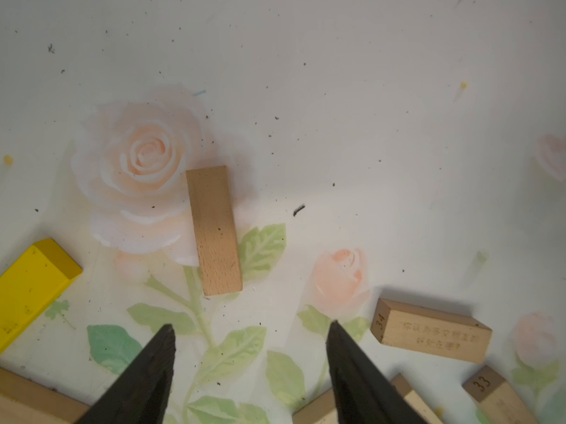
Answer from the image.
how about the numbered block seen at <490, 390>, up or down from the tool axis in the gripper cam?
Down
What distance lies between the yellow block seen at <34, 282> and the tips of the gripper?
Approximately 0.143m
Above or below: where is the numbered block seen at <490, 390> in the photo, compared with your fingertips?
Below
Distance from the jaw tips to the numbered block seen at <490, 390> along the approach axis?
Approximately 0.034m
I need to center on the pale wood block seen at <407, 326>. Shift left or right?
Right
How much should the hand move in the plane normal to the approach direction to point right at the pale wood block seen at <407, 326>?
Right 0.103m; down 0.054m
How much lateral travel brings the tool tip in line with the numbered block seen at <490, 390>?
Right 0.169m
